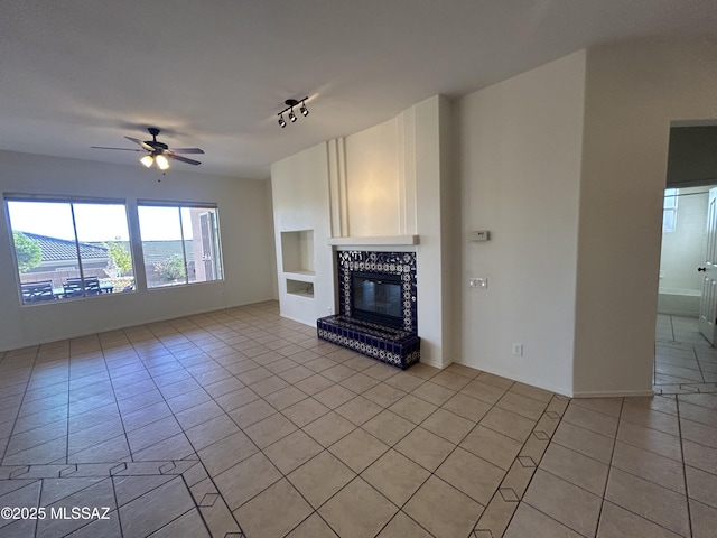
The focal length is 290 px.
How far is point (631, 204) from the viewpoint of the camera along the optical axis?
2459mm

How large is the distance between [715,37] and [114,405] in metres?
5.98

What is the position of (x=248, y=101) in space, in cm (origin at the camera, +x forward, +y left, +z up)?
(307, 116, 176)

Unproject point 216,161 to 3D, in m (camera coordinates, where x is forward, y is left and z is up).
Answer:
(5.40, 2.62, 1.98)

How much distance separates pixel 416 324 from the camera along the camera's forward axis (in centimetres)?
363

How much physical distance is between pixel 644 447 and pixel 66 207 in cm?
780

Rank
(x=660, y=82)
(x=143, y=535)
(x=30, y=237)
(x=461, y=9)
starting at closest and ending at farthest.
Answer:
1. (x=143, y=535)
2. (x=461, y=9)
3. (x=660, y=82)
4. (x=30, y=237)

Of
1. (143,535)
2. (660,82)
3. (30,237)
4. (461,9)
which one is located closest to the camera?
(143,535)

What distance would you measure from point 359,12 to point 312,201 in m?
3.12

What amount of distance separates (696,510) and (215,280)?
7.23 meters

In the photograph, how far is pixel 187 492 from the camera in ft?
6.04

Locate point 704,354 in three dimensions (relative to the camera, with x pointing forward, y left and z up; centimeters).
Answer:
(337, -398, -99)

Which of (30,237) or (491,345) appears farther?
(30,237)

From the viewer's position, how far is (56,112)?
313cm

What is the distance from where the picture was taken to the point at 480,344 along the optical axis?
128 inches

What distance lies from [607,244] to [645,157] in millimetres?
748

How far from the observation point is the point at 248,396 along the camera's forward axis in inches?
116

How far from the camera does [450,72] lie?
2648mm

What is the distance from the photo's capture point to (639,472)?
1843mm

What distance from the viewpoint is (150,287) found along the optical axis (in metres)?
5.75

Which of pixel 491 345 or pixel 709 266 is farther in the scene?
pixel 709 266

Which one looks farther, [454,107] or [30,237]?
[30,237]

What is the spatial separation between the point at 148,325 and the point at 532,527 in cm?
640
